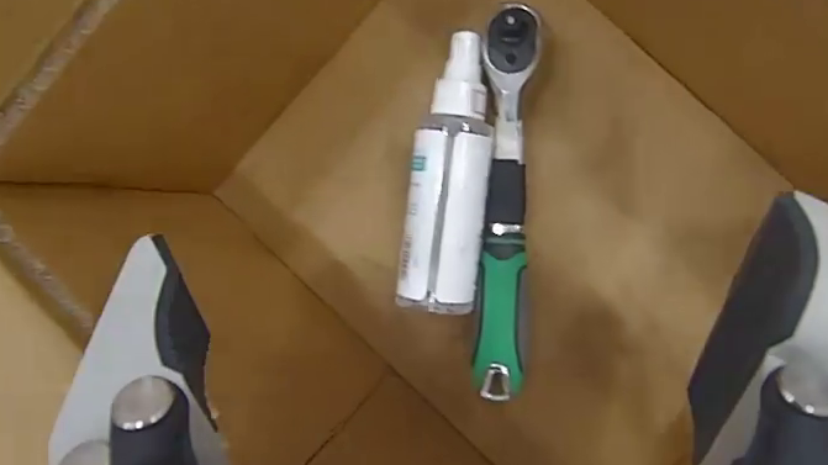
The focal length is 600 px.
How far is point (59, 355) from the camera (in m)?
0.17
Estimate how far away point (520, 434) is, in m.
0.32
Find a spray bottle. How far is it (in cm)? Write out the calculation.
Location: (449, 174)
Edge pixels: (433, 311), (467, 31)
Size in the image = √((467 − 433)² + (311 − 31)²) = 282 px
Real size ≈ 13.8 cm
Depth = focal length × real size / size in the image = 600 × 13.8 / 282 = 29.4 cm
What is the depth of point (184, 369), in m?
0.09
